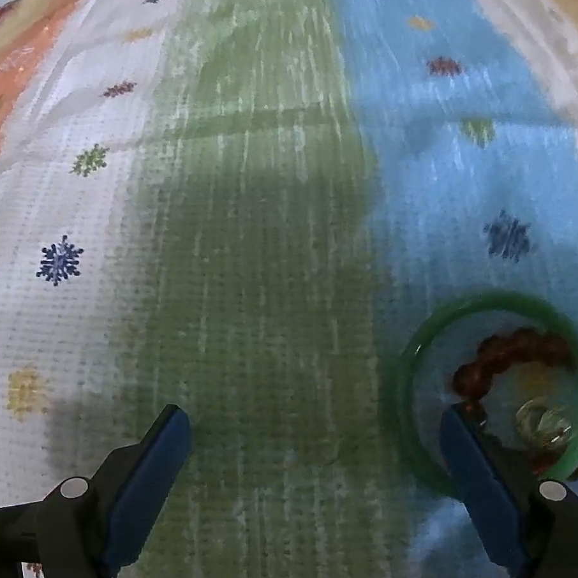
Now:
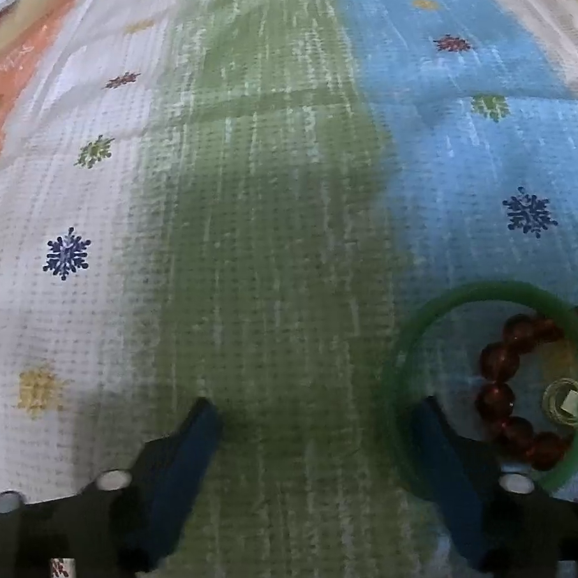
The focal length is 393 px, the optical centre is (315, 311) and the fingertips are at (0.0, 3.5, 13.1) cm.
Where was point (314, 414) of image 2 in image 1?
[294, 425]
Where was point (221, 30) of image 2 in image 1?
[219, 44]
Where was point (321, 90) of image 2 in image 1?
[313, 110]
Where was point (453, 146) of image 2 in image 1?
[437, 171]
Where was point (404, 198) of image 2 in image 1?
[388, 222]
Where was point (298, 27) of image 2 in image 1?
[294, 44]
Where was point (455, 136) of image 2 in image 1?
[440, 161]
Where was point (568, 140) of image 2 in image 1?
[552, 166]
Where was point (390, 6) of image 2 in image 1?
[386, 24]
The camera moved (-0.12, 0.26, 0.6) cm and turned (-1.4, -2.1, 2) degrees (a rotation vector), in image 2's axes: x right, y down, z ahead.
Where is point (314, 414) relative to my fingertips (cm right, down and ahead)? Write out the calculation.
Match in image 1: (294, 425)
Lens distortion: small
Without the rotation = (294, 425) rotated by (1.4, 2.1, -2) degrees = (312, 415)
Disparity in x = 312 − 314 = -2 px, too small to triangulate
Depth ≈ 11.5 cm
Right of the camera = (x − centre x) × depth / focal length = (314 − 315) × 11.5 / 393 = 0.0 cm
Down from the camera = (y − centre y) × depth / focal length = (414 − 311) × 11.5 / 393 = 3.0 cm
From the fingertips = (right, down, depth) − fingertips = (0.0, 3.0, 11.5) − (0.0, 3.5, 13.1) = (0.0, -0.5, -1.6) cm
Between the fingers? yes
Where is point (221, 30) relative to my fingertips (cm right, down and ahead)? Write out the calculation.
Match in image 1: (219, 44)
Lens distortion: too large to triangulate
Depth ≈ 18.4 cm
Right of the camera ≈ -5.5 cm
Down from the camera ≈ -16.6 cm
From the fingertips = (right, down, depth) − fingertips = (-5.5, -16.6, 18.4) − (0.0, 3.5, 13.1) = (-5.5, -20.1, 5.3) cm
Between the fingers? no
